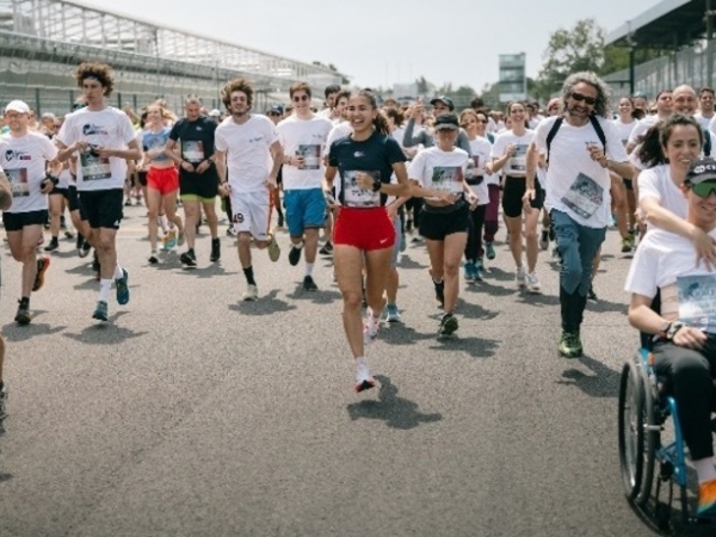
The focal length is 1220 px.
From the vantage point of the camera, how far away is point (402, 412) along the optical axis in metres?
7.18

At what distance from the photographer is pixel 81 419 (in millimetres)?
7143

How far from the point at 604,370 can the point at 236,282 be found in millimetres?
6146

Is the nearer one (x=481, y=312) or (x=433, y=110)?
(x=481, y=312)

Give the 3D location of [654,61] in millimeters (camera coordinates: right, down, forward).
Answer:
(13371, -9337, 54720)

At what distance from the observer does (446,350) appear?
9.20 metres

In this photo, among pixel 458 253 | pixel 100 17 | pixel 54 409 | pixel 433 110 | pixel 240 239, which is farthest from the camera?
pixel 100 17

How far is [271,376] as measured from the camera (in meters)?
8.31

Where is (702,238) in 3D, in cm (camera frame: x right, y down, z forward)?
(155, -14, 547)

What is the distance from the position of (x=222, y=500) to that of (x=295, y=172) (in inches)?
308

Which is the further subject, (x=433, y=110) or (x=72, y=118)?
(x=433, y=110)

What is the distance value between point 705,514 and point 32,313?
8.14 meters

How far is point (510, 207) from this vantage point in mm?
12956

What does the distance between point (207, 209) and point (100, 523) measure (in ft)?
34.1

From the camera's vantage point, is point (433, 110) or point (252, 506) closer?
point (252, 506)

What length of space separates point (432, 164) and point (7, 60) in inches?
1524

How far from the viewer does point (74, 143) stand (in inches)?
446

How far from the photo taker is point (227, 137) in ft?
42.3

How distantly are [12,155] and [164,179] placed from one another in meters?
4.32

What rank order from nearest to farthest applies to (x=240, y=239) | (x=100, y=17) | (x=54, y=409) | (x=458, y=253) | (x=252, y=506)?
1. (x=252, y=506)
2. (x=54, y=409)
3. (x=458, y=253)
4. (x=240, y=239)
5. (x=100, y=17)

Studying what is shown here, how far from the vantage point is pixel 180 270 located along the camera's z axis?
14854mm

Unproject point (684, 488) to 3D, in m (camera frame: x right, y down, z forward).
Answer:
(1.27, 0.86, 4.72)

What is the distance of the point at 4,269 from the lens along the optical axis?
15.4 metres
